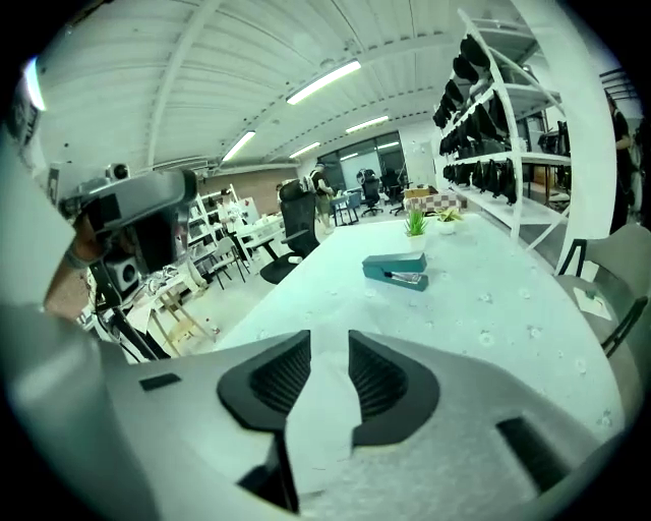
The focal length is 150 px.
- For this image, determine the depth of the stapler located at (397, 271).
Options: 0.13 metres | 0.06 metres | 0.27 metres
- 0.27 metres
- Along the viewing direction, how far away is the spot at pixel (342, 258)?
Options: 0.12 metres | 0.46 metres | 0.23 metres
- 0.46 metres
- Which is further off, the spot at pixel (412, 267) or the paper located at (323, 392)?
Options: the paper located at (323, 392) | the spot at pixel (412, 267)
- the spot at pixel (412, 267)
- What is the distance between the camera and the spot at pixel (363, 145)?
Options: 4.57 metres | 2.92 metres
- 4.57 metres
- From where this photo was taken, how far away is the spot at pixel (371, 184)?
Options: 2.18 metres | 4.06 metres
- 4.06 metres
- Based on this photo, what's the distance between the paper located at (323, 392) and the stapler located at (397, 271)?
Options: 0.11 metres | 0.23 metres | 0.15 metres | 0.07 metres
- 0.23 metres
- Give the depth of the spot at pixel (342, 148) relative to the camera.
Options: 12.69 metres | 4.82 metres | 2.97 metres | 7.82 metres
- 4.82 metres
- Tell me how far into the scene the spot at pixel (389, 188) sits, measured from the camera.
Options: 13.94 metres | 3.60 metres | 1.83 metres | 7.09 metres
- 3.60 metres
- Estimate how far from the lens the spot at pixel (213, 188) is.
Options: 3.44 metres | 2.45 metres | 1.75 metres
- 3.44 metres
